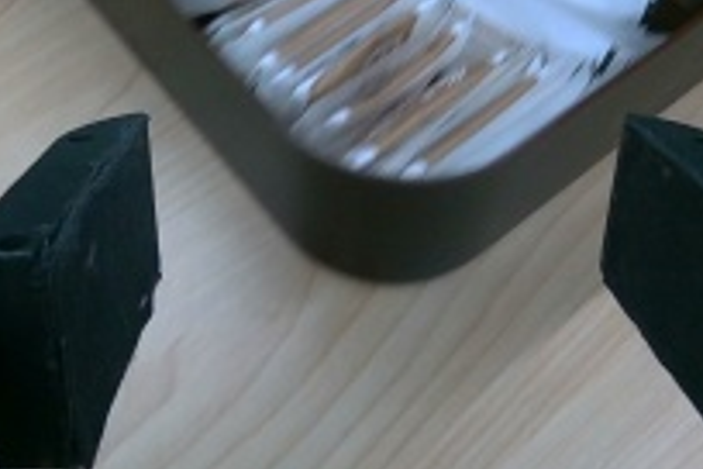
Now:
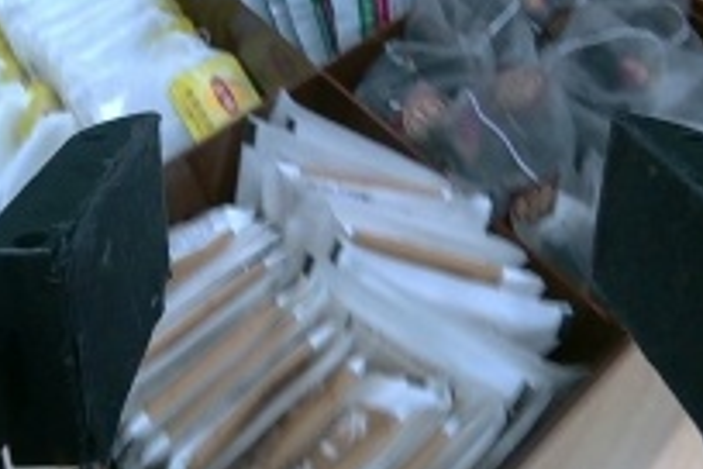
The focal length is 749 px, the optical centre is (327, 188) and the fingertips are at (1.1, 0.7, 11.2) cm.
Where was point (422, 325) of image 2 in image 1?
[517, 4]
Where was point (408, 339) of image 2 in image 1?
[503, 15]
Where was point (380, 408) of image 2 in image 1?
[477, 60]
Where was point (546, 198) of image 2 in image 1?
out of view
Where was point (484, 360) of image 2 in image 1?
[573, 31]
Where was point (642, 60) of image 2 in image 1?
out of view
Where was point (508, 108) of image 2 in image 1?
out of view
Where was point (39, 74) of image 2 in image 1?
out of view
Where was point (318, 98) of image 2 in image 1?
out of view
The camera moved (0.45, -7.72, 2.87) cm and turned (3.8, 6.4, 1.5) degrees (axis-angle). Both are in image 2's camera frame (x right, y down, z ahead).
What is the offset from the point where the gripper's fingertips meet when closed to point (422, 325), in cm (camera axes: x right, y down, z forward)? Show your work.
Same point in image 1: (517, 4)
Lens distortion: small
With the camera's turn undone = (517, 4) rotated by (-3.8, -6.4, -1.5) degrees = (424, 56)
Shift in y = 56 - 325 = -269 px
Pixels from centre = 56 - 188 = -132 px
Depth = (focal length · move down - pixels from centre · move ahead) / shift = (749 · (-7.72) - (-132) · 2.87) / (-269) = (-5782.28 - (-378.84)) / (-269) = -5403.44 / (-269) = 20.1 cm
Right of the camera = (x - centre x) · depth / focal length = (422 - 327) · 20.1 / 749 = 2.5 cm
Down from the camera = (y - centre y) · depth / focal length = (325 - 188) · 20.1 / 749 = 3.7 cm
Offset = (right, down, depth) - fingertips = (2.5, 3.7, 20.1) - (1.1, 0.7, 11.2) = (1.4, 3.0, 8.9) cm
Is that point where the fingertips would close? no
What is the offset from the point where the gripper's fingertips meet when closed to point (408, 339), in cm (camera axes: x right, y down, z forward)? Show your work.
Same point in image 1: (503, 15)
Lens distortion: small
With the camera's turn undone = (503, 15) rotated by (-3.8, -6.4, -1.5) degrees = (411, 66)
Shift in y = 66 - 339 = -273 px
Pixels from centre = 66 - 188 = -122 px
Depth = (focal length · move down - pixels from centre · move ahead) / shift = (749 · (-7.72) - (-122) · 2.87) / (-273) = (-5782.28 - (-350.14)) / (-273) = -5432.14 / (-273) = 19.9 cm
Right of the camera = (x - centre x) · depth / focal length = (408 - 327) · 19.9 / 749 = 2.2 cm
Down from the camera = (y - centre y) · depth / focal length = (339 - 188) · 19.9 / 749 = 4.0 cm
Offset = (right, down, depth) - fingertips = (2.2, 4.0, 19.9) - (1.1, 0.7, 11.2) = (1.1, 3.3, 8.7) cm
Is that point where the fingertips would close? no
